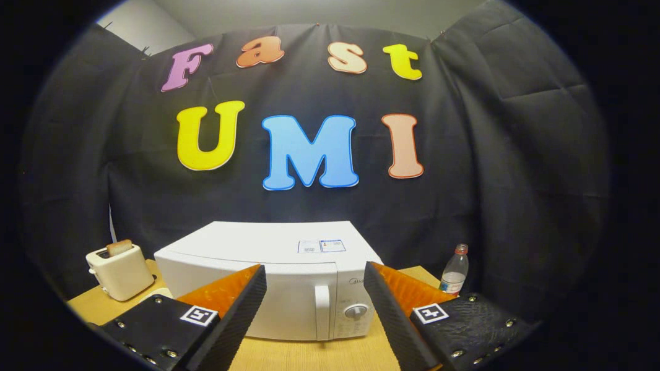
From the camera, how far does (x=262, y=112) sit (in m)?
0.695

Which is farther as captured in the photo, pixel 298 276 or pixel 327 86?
pixel 327 86

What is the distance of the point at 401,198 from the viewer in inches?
28.86

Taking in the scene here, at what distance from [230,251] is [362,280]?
8.86 inches

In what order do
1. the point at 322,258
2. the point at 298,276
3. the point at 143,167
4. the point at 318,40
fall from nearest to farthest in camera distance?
the point at 298,276, the point at 322,258, the point at 143,167, the point at 318,40

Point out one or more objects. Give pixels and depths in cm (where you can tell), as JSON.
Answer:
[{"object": "white microwave", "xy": [280, 277], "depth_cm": 25.3}, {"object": "wooden table", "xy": [311, 364]}, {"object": "cream toaster", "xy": [120, 271]}, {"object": "clear plastic bottle", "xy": [455, 270]}, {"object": "round knob", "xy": [355, 311], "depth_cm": 26.6}]

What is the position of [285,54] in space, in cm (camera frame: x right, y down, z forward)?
(-19.0, -68.8, 71.8)

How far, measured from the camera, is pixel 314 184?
71.2cm

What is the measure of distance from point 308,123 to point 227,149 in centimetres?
32.3

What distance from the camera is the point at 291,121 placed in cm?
70.3

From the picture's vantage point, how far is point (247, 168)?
68.1 centimetres

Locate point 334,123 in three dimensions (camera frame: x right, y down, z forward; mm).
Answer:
(20, -263, 725)

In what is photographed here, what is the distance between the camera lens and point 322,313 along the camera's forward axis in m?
0.256

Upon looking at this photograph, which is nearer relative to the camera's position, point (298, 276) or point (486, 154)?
point (298, 276)

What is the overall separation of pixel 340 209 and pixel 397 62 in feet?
2.821

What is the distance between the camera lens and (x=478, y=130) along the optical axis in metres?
0.622

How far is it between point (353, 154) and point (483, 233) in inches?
23.82

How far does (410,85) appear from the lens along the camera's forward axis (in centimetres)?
79.5
